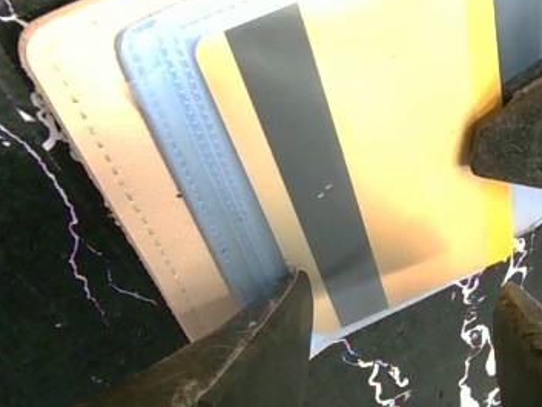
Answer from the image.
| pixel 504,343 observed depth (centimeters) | 12.0 |
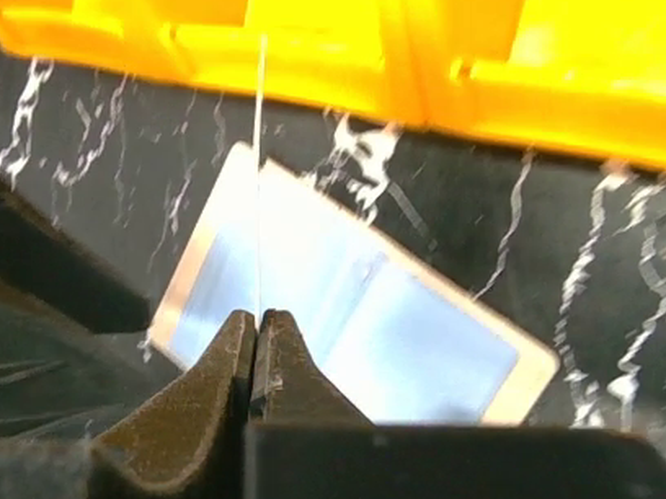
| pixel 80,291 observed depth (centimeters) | 26.6 |
